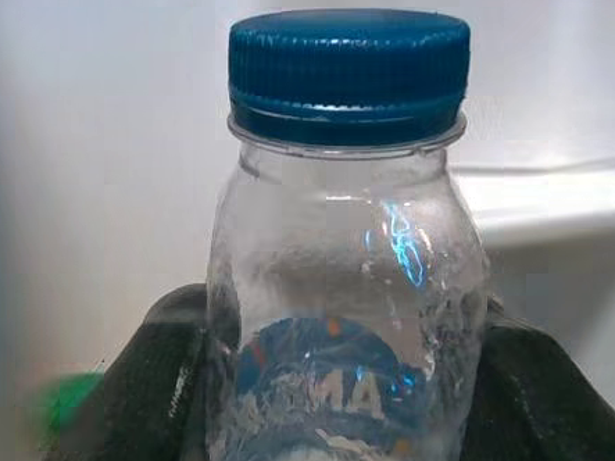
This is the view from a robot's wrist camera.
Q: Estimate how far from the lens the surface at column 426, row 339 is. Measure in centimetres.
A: 7.2 centimetres.
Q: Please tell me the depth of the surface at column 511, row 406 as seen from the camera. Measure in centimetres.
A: 6.6 centimetres.
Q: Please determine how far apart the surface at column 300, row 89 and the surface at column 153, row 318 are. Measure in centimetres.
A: 4.0 centimetres.
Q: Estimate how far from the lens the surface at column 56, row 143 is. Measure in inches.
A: 7.0 inches.
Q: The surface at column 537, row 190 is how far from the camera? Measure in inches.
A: 9.6 inches.
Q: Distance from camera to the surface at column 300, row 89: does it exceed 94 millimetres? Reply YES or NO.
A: NO.
